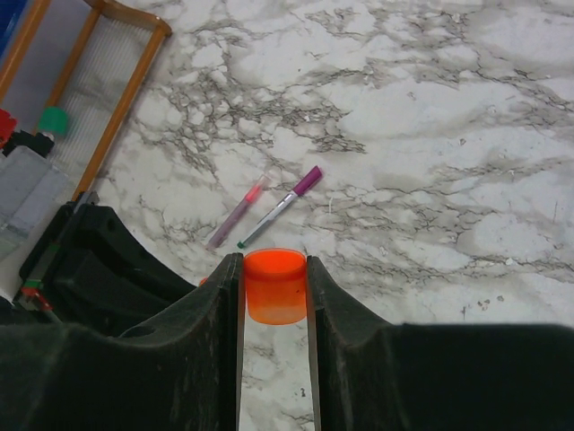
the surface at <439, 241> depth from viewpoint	37.1 centimeters
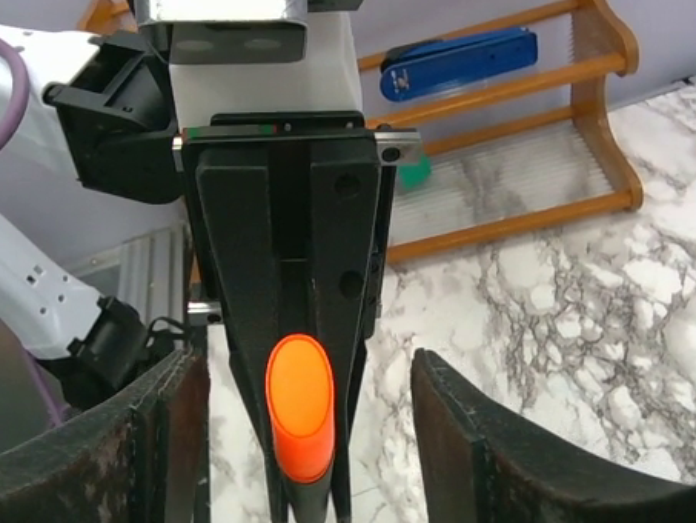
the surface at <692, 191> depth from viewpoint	64.4 centimeters
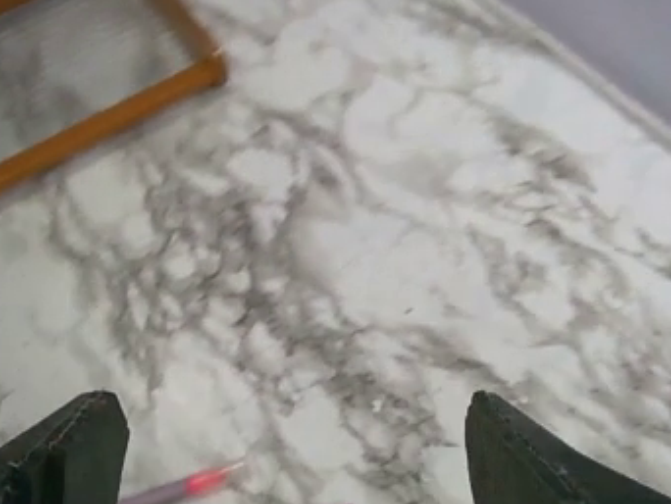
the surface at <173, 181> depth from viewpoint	58.6 centimeters
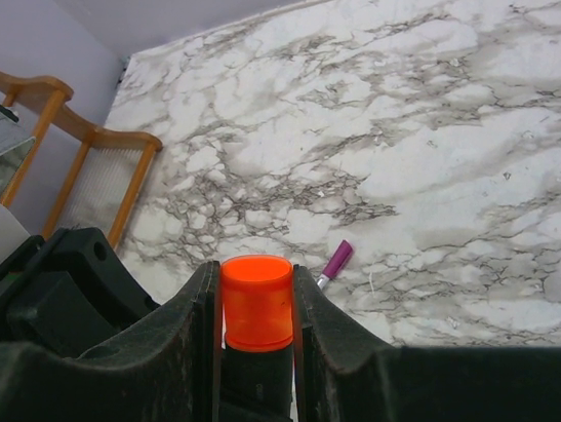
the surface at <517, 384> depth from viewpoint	3.1 centimeters
